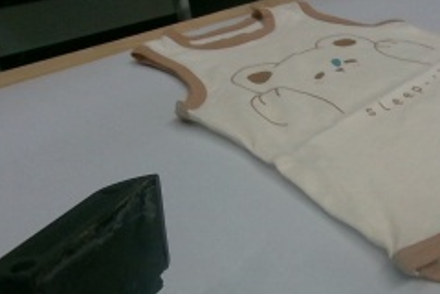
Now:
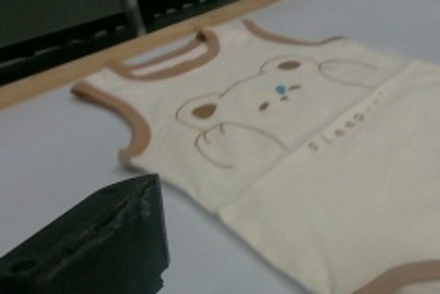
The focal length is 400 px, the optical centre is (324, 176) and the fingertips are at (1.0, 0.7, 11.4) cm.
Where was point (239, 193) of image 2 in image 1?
[295, 148]
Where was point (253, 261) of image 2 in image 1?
[310, 209]
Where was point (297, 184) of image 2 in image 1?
[355, 143]
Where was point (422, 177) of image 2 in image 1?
out of view
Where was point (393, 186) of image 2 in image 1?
out of view
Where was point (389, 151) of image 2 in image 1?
out of view
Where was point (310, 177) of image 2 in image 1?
[368, 138]
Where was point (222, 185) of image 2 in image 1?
[278, 140]
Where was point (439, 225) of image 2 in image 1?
out of view
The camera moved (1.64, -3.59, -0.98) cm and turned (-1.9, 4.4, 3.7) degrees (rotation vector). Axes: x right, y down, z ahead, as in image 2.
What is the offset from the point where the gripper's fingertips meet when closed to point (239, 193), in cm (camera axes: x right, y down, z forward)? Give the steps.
In image 1: (295, 148)
Lens distortion: small
Corrected for the turn = (295, 148) rotated by (1.9, -4.4, -3.7) degrees = (262, 137)
Shift in y = 137 - 193 = -56 px
Pixels from centre = 137 - 176 = -39 px
Depth = (focal length · move down - pixels from centre · move ahead) / shift = (400 · (-3.59) - (-39) · (-0.98)) / (-56) = (-1436 - 38.22) / (-56) = -1474.22 / (-56) = 26.3 cm
Right of the camera = (x - centre x) · depth / focal length = (239 - 324) · 26.3 / 400 = -5.6 cm
Down from the camera = (y - centre y) · depth / focal length = (193 - 176) · 26.3 / 400 = 1.1 cm
Offset = (right, down, depth) - fingertips = (-5.6, 1.1, 26.3) - (1.0, 0.7, 11.4) = (-6.6, 0.4, 14.9) cm
Between the fingers? no
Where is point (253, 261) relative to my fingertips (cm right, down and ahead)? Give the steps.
In image 1: (310, 209)
Lens distortion: small
Corrected for the turn = (310, 209) rotated by (1.9, -4.4, -3.7) degrees = (281, 198)
Shift in y = 198 - 261 = -63 px
Pixels from centre = 198 - 176 = 22 px
Depth = (focal length · move down - pixels from centre · move ahead) / shift = (400 · (-3.59) - 22 · (-0.98)) / (-63) = (-1436 - (-21.56)) / (-63) = -1414.44 / (-63) = 22.5 cm
Right of the camera = (x - centre x) · depth / focal length = (253 - 324) · 22.5 / 400 = -4.0 cm
Down from the camera = (y - centre y) · depth / focal length = (261 - 176) · 22.5 / 400 = 4.8 cm
Offset = (right, down, depth) - fingertips = (-4.0, 4.8, 22.5) - (1.0, 0.7, 11.4) = (-5.0, 4.1, 11.1) cm
Between the fingers? no
